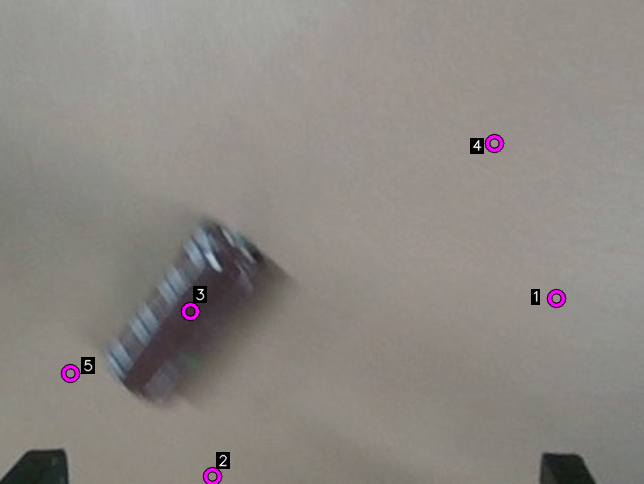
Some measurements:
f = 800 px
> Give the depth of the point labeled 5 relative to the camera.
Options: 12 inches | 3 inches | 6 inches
12 inches
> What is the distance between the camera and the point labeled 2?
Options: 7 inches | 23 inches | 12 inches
12 inches
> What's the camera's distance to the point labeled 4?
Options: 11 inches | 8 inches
11 inches
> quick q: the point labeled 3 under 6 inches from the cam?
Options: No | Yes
No
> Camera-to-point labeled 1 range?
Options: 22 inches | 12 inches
12 inches
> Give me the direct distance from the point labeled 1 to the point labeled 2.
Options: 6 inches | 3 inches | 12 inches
6 inches
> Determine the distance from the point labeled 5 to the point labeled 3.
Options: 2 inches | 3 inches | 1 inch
3 inches
